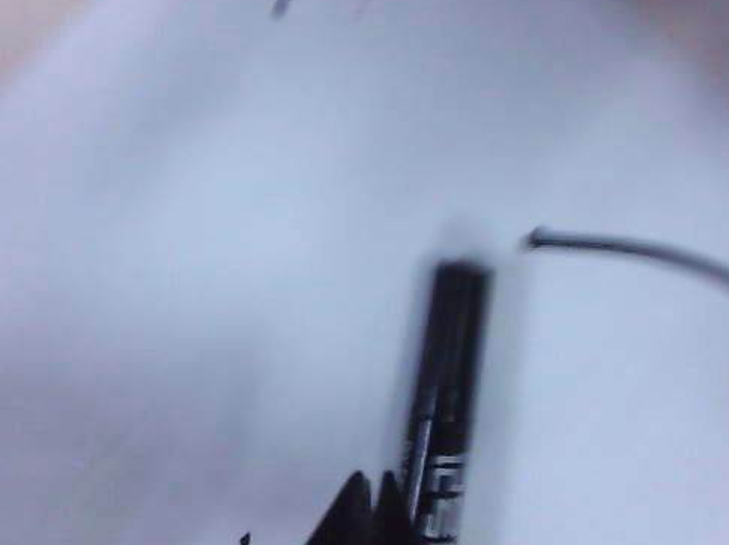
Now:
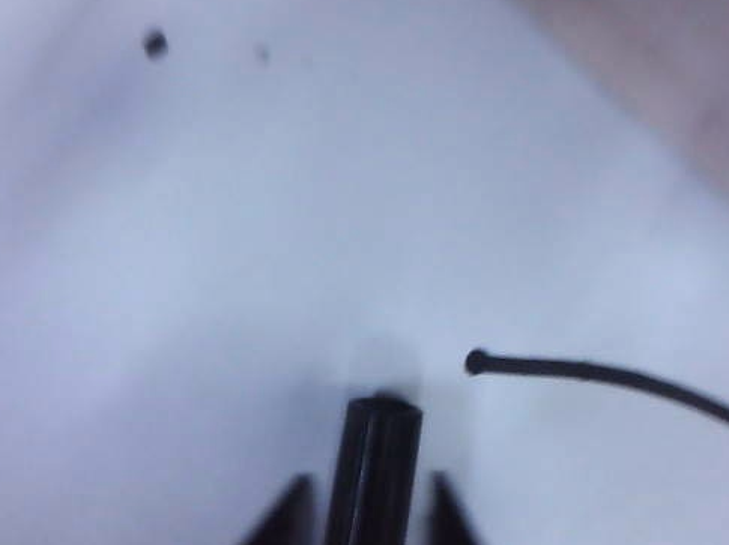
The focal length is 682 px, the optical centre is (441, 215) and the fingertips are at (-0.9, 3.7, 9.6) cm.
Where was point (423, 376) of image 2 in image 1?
[495, 246]
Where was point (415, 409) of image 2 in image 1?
[489, 265]
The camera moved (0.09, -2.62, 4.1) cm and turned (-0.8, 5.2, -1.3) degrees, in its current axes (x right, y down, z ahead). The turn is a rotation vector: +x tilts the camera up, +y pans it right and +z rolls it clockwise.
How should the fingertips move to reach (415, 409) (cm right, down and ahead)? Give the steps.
Match in image 1: (489, 265)
Lens distortion: small
Corrected for the turn = (489, 265) rotated by (0.8, -5.2, 1.3) degrees = (426, 256)
Shift in y = 256 - 409 = -153 px
Pixels from centre = 256 - 215 = 41 px
Depth = (focal length * move down - pixels from centre * move ahead) / shift = (682 * (-2.62) - 41 * 4.1) / (-153) = (-1786.84 - 168.1) / (-153) = -1954.94 / (-153) = 12.8 cm
Right of the camera = (x - centre x) * depth / focal length = (415 - 441) * 12.8 / 682 = -0.5 cm
Down from the camera = (y - centre y) * depth / focal length = (409 - 215) * 12.8 / 682 = 3.6 cm
Offset = (right, down, depth) - fingertips = (-0.5, 3.6, 12.8) - (-0.9, 3.7, 9.6) = (0.4, -0.1, 3.2) cm
Is that point where the fingertips would close? no
